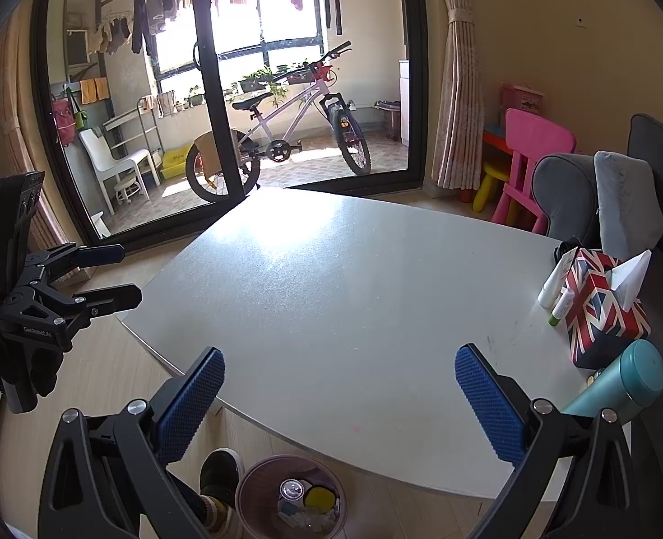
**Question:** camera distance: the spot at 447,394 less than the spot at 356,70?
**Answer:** Yes

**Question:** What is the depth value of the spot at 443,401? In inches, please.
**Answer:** 11.1 in.

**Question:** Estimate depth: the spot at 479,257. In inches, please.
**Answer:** Somewhere near 18.4 in.

